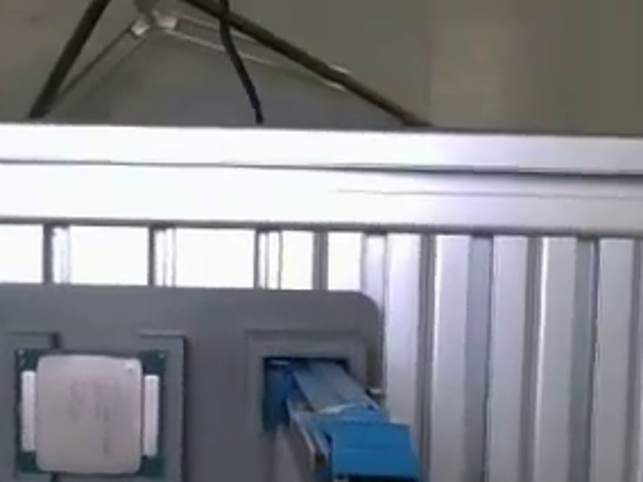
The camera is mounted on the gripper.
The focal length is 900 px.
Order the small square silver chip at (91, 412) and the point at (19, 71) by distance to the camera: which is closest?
small square silver chip at (91, 412)
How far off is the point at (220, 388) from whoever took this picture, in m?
0.322
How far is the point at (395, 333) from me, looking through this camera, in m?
0.336
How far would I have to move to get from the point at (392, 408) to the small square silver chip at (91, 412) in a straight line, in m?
0.111
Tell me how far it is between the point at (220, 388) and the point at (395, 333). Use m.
0.068
